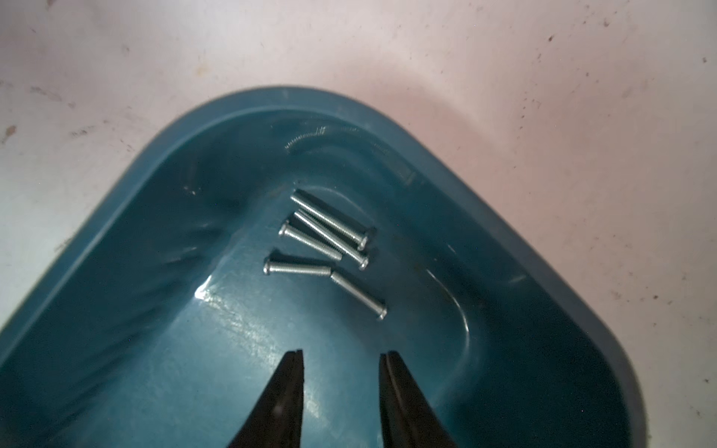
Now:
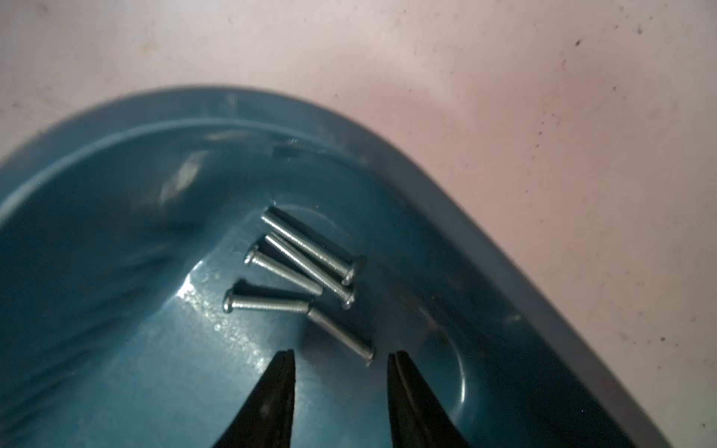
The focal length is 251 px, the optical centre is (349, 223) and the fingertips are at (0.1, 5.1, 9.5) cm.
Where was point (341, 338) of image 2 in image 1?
[358, 297]
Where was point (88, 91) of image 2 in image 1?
[157, 107]
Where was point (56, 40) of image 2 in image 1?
[134, 71]
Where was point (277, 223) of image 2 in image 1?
[303, 202]
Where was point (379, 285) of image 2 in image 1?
[389, 251]
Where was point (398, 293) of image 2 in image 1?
[406, 257]
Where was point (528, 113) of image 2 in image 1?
[511, 100]
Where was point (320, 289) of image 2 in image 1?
[340, 255]
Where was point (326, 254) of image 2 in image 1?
[344, 226]
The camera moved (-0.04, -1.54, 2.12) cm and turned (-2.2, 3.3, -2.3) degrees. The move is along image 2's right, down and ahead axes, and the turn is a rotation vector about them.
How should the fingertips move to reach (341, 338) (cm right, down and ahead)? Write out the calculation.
Match in image 1: (358, 297)
Lens distortion: small
Without the rotation = (358, 297) rotated by (2.2, -3.3, 2.3) degrees = (341, 287)
Shift in y = 287 - 338 = -51 px
Pixels from centre = 287 - 223 = 64 px
Depth = (focal length * move down - pixels from centre * move ahead) / shift = (251 * (-1.54) - 64 * 2.12) / (-51) = (-386.54 - 135.68) / (-51) = -522.22 / (-51) = 10.2 cm
Right of the camera: about -0.3 cm
Down from the camera: about 4.4 cm
Offset = (right, down, depth) - fingertips = (-0.3, 4.4, 10.2) - (0.1, 5.1, 9.5) = (-0.4, -0.7, 0.7) cm
Between the fingers? maybe
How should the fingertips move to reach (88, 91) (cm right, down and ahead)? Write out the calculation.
Match in image 1: (157, 107)
Lens distortion: small
Without the rotation = (157, 107) rotated by (2.2, -3.3, 2.3) degrees = (134, 81)
Shift in x = 134 - 88 = 46 px
Pixels from centre = 134 - 349 = -215 px
Depth = (focal length * move right - pixels from centre * move ahead) / shift = (251 * (-0.04) - (-215) * 2.12) / 46 = (-10.04 - (-455.8)) / 46 = 445.76 / 46 = 9.7 cm
Right of the camera: about -10.1 cm
Down from the camera: about -4.8 cm
Offset = (right, down, depth) - fingertips = (-10.1, -4.8, 9.7) - (0.1, 5.1, 9.5) = (-10.2, -9.9, 0.2) cm
Between the fingers? no
